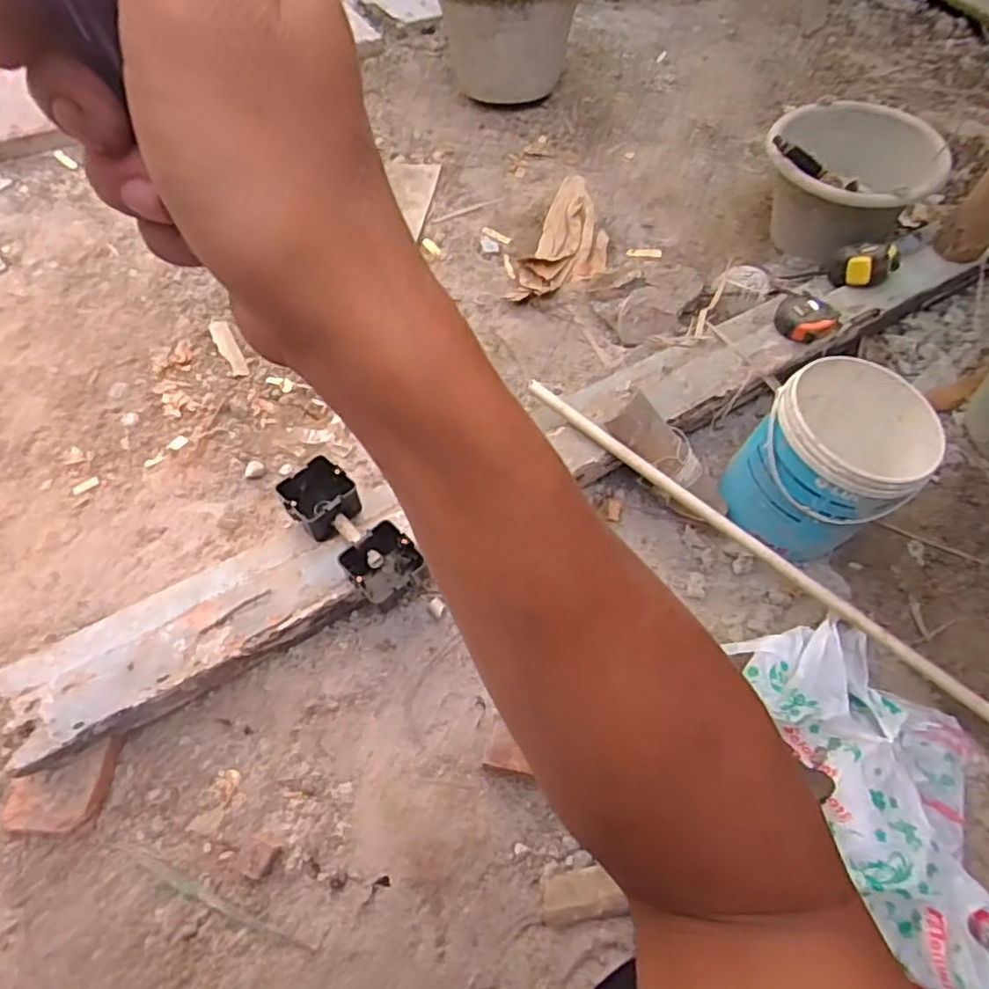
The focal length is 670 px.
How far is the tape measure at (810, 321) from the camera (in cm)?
92.7
